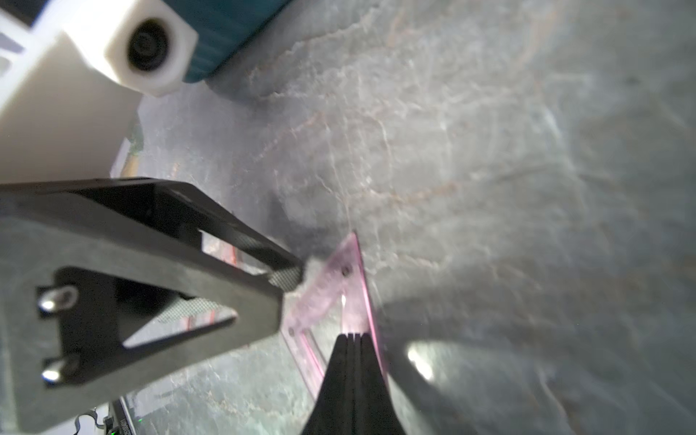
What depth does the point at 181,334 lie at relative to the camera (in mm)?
80

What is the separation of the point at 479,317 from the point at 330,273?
0.208 ft

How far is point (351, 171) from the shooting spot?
108mm

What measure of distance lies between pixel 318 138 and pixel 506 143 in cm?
8.0

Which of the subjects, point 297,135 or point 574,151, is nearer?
point 574,151

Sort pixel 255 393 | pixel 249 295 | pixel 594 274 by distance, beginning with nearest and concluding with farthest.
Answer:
1. pixel 594 274
2. pixel 249 295
3. pixel 255 393

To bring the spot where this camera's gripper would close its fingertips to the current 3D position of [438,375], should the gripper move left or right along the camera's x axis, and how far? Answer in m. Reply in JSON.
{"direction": "right", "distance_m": 0.030}

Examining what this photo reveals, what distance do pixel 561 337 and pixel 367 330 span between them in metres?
0.06

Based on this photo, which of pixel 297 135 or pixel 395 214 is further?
pixel 297 135

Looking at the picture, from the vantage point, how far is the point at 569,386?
6.3 cm

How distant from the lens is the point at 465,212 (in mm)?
79

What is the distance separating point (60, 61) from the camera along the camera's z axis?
0.228 feet

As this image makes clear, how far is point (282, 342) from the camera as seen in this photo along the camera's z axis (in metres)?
0.14

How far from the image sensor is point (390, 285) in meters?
0.10

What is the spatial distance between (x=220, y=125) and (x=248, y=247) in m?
0.12

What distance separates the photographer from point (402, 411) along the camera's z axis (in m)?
0.09

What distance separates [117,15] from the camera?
0.218 feet

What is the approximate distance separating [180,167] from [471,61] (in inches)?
10.41

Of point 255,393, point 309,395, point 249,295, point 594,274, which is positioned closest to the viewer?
point 594,274

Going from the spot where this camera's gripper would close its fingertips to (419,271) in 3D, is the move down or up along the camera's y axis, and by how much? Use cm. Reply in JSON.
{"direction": "up", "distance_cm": 3.1}

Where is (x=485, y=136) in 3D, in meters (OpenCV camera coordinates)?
(0.042, -0.022, 0.076)

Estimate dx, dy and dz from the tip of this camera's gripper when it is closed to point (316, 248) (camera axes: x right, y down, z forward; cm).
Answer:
(-1.7, -3.4, 2.6)

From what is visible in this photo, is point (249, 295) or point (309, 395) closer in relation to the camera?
point (249, 295)

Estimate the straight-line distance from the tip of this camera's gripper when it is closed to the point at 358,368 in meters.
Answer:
0.02

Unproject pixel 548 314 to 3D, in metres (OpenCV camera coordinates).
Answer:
(0.054, 0.026, 0.066)

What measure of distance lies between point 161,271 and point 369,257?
7.1 cm

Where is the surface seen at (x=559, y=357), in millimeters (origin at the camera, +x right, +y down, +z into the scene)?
(56, 36, 65)
